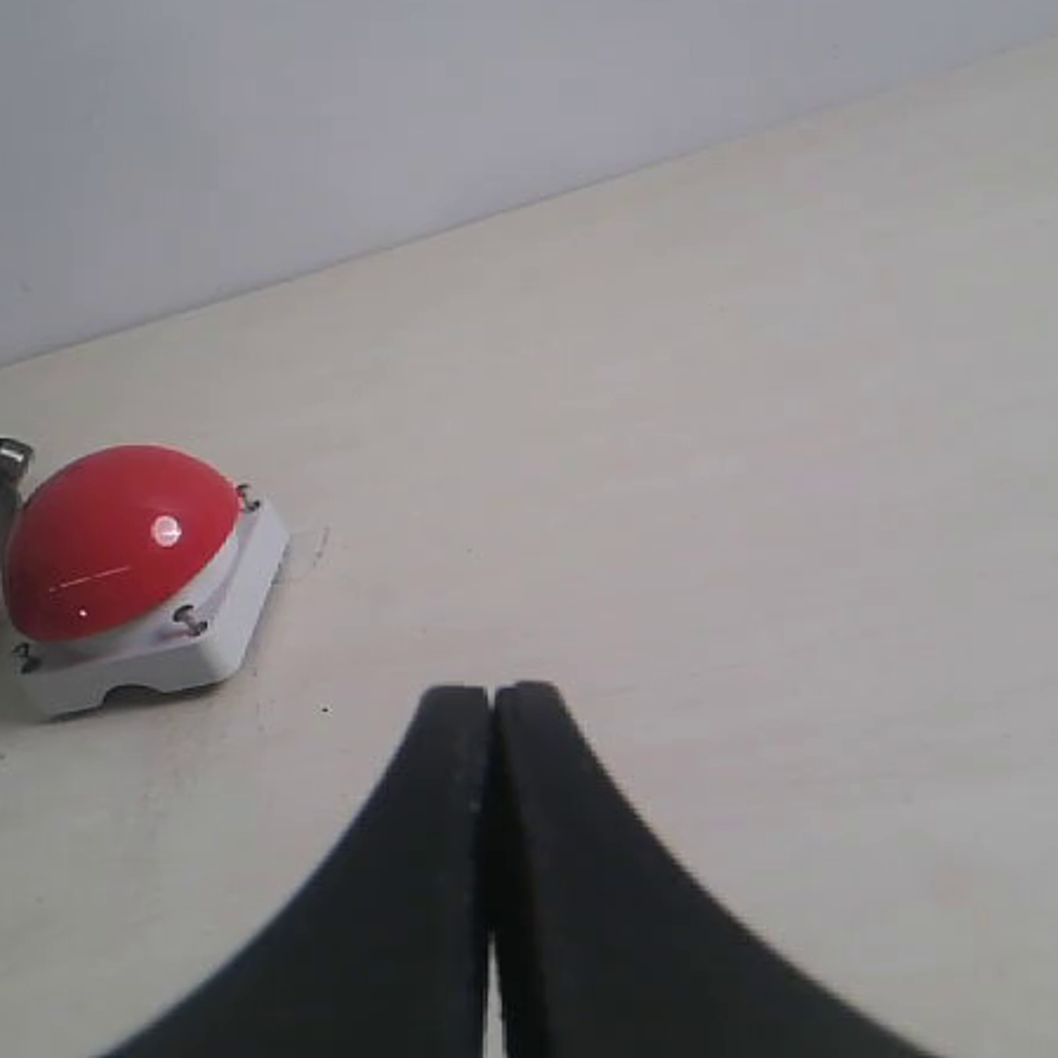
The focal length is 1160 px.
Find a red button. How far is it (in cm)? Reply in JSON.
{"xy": [130, 521], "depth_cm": 42.2}
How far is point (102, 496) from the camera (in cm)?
42.9
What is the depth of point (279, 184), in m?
0.689
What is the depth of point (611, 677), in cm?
36.7
